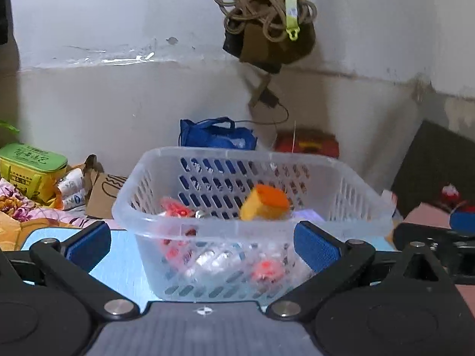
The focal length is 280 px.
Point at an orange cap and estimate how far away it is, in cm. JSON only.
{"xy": [266, 200], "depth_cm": 32.1}
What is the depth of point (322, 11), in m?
0.897
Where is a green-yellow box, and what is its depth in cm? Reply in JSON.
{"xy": [31, 171], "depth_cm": 87.8}
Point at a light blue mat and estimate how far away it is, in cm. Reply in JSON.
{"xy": [126, 265], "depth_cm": 34.2}
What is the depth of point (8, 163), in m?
0.867
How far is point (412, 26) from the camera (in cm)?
90.9
